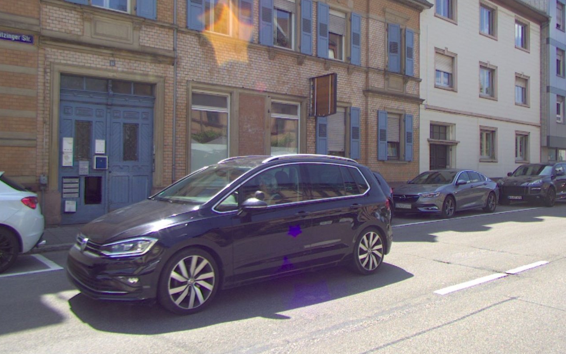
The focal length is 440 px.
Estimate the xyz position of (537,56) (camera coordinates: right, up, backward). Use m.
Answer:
(15.13, 6.90, -26.11)

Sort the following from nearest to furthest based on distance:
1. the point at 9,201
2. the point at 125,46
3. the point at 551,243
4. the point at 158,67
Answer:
the point at 9,201, the point at 551,243, the point at 125,46, the point at 158,67

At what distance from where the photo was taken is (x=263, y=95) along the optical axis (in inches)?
535

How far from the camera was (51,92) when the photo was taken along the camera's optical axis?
382 inches

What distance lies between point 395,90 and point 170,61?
30.8ft

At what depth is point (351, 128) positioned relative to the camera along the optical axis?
52.5 ft

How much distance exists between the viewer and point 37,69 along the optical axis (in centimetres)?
952

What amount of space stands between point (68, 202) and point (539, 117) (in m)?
26.1

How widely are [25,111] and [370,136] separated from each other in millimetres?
11487

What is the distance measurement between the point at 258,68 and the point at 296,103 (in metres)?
1.86

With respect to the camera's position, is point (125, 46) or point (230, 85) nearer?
point (125, 46)

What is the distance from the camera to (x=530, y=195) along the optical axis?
17.1 m

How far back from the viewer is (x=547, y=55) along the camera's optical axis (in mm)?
25788

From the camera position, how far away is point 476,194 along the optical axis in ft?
46.7

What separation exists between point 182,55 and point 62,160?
4054 millimetres

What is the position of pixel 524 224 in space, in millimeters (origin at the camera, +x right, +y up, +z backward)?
(5741, -1068, -10615)

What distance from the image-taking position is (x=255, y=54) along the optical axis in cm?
1332

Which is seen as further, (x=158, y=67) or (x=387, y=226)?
(x=158, y=67)

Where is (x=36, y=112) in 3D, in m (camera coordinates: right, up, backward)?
(-5.42, 1.37, -9.53)

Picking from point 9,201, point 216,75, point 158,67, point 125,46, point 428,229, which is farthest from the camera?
point 216,75

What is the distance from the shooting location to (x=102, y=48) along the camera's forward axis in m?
10.3

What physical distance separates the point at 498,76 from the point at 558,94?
7490 mm

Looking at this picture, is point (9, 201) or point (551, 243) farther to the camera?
point (551, 243)
